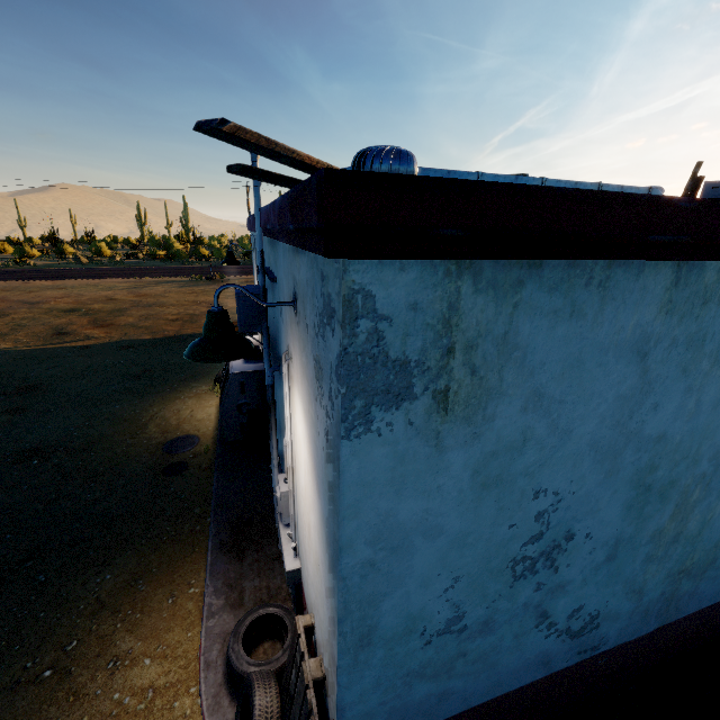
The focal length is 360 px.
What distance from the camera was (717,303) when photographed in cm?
196

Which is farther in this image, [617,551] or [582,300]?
[617,551]

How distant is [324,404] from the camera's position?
176 cm

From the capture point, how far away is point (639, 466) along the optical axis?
2.26 metres

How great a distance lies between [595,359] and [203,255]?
43.9m

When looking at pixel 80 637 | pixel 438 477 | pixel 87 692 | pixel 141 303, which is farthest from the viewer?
pixel 141 303

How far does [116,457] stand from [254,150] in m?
7.72

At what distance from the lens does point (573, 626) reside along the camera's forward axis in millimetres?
2695

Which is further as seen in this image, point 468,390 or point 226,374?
point 226,374

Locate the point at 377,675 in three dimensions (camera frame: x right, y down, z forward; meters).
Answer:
(0.10, 1.87, 2.13)

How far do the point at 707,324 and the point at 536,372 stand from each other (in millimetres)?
1148

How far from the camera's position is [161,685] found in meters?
3.45

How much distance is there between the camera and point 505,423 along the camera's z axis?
1767mm

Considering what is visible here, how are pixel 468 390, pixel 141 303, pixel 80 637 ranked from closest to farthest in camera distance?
pixel 468 390, pixel 80 637, pixel 141 303

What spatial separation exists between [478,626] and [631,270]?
2.26 meters

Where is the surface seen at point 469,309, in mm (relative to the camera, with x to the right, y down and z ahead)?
(452, -206, 1483)

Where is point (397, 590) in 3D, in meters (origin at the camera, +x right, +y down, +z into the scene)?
(0.20, 1.24, 1.93)

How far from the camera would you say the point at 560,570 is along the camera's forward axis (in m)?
2.38

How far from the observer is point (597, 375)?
1856 mm

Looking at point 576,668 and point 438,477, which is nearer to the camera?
point 438,477

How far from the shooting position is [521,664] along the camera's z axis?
264cm

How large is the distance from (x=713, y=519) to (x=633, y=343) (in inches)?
84.2

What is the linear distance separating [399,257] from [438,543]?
4.96 ft
